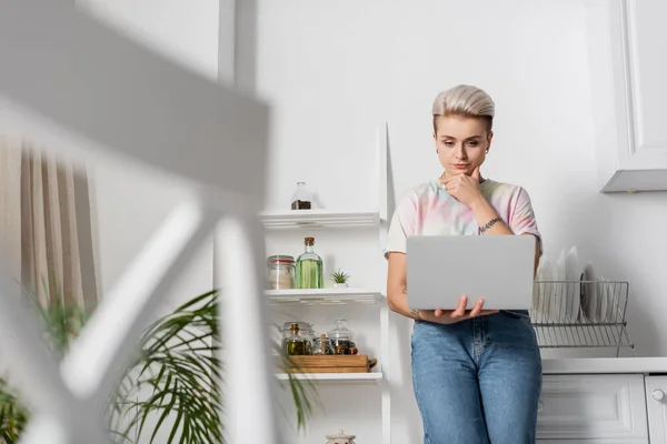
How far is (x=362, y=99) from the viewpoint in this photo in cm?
279

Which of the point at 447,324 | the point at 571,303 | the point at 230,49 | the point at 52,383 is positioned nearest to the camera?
the point at 52,383

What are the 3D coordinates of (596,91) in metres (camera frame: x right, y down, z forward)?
(0.85, -0.42, 2.63)

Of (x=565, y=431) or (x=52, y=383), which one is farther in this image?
(x=565, y=431)

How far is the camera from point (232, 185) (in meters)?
0.25

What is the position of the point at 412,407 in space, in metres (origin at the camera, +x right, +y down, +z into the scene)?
(0.25, 0.58, 2.55)

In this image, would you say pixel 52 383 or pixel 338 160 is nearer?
pixel 52 383

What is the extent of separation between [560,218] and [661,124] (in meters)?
0.45

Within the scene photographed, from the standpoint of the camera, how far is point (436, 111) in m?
1.96

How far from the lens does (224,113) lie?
257mm

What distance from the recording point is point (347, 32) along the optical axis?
2.85 meters

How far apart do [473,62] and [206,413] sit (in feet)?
8.64

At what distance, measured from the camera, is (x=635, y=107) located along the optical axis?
2.37m

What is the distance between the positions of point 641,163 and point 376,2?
1.10 m

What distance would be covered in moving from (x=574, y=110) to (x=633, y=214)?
399mm

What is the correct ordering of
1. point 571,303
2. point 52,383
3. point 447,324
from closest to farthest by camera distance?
point 52,383, point 447,324, point 571,303

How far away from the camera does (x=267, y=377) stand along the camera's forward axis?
0.87 feet

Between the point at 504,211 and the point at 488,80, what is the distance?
3.16 feet

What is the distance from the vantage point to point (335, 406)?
2.57 meters

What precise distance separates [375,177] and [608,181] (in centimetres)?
74

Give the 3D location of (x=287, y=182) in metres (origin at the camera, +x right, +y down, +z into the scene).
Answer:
(-0.16, -0.13, 2.74)

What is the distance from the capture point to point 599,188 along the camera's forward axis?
8.55 feet

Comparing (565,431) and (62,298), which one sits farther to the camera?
(565,431)
